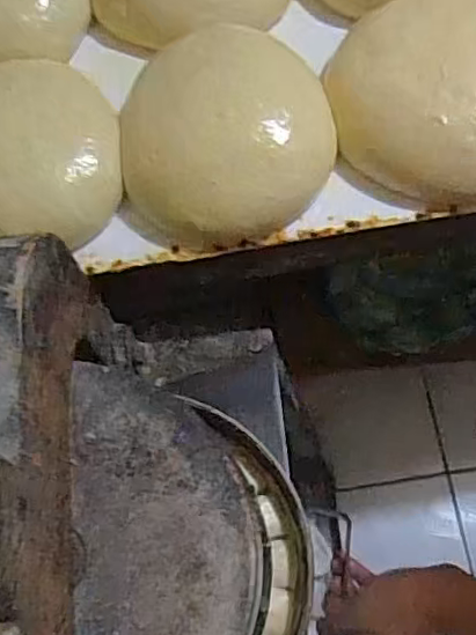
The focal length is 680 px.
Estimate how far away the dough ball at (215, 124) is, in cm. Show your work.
Endpoints: (225, 25), (225, 249)
True span: about 20.7 cm
Span in the image = 249 - 25 = 224 px
Depth = focal length * true span / span in the image = 680 * 20.7 / 224 = 62.8 cm
